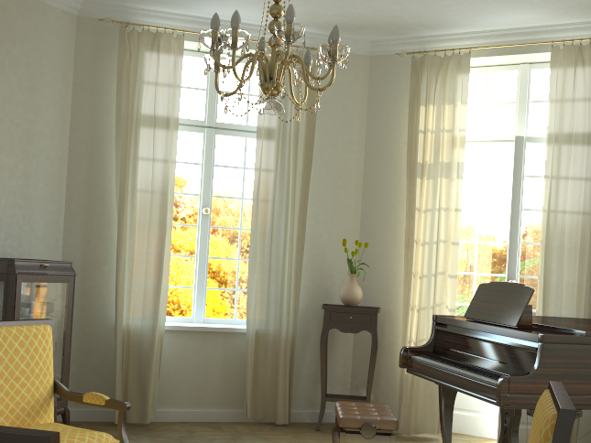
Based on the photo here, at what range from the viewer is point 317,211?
761 cm

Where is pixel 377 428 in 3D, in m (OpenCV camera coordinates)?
(0.50, 1.27, 4.91)

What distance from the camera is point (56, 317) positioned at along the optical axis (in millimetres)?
6238

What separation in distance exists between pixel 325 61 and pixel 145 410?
4.34 m

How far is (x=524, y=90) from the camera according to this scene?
24.0ft

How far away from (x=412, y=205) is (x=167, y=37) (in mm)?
2613

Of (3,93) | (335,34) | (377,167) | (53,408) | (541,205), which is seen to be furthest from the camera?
(377,167)

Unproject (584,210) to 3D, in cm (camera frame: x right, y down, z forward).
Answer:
(233, -8, 653)

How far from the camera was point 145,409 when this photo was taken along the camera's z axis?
6869 mm

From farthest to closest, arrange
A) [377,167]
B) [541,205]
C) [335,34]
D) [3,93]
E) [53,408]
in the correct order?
[377,167], [541,205], [3,93], [53,408], [335,34]

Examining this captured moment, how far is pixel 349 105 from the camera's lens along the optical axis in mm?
7727

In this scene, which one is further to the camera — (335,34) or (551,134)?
(551,134)

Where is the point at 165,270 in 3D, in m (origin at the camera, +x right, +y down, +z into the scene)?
(-1.13, 0.43, 7.06)

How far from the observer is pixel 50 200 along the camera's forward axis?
271 inches

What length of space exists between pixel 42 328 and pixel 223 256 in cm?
338

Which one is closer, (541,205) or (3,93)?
(3,93)

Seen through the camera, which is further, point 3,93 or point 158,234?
point 158,234

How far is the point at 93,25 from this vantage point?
7148mm

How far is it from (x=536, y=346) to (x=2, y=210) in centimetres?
419

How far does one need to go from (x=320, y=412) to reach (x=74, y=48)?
3.82 meters

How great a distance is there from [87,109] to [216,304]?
2114 mm

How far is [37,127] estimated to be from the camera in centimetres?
675

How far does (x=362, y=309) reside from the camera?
716 cm
